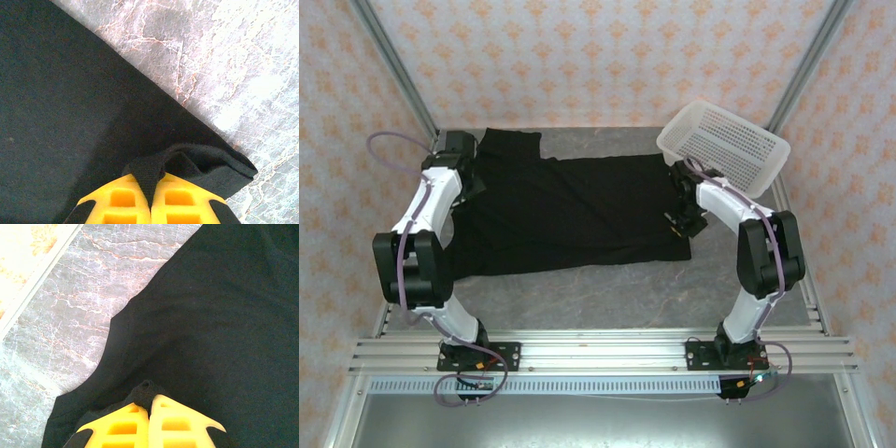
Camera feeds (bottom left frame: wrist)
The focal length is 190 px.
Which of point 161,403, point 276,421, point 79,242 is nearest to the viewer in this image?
point 161,403

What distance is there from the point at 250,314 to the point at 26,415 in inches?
12.09

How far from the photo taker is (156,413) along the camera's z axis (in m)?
0.07

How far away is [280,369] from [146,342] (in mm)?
158

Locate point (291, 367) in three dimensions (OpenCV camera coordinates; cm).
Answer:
(16.4, 3.6, 21.6)

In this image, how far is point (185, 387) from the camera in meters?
0.22

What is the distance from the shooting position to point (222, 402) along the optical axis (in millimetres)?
220

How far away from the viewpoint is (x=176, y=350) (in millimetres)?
226

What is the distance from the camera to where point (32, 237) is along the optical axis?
0.25 m

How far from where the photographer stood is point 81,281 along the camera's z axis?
239mm

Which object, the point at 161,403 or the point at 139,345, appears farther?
the point at 139,345

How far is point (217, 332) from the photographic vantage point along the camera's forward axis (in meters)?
0.22

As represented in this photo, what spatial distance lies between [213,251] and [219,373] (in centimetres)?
14.8

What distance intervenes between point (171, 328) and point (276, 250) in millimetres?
156

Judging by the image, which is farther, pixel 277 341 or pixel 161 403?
pixel 277 341

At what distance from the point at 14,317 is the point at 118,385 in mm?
166

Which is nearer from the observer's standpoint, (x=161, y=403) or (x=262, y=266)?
(x=161, y=403)

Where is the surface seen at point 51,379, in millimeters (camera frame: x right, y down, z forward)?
(-125, 55, 236)

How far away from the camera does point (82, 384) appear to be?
0.764 ft

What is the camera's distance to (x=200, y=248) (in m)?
0.23

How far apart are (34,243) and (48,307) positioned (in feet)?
0.31

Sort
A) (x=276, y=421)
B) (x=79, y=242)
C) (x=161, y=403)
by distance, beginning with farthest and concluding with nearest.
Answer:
1. (x=79, y=242)
2. (x=276, y=421)
3. (x=161, y=403)

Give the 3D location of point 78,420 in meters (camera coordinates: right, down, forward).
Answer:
(-0.087, 0.104, 0.228)
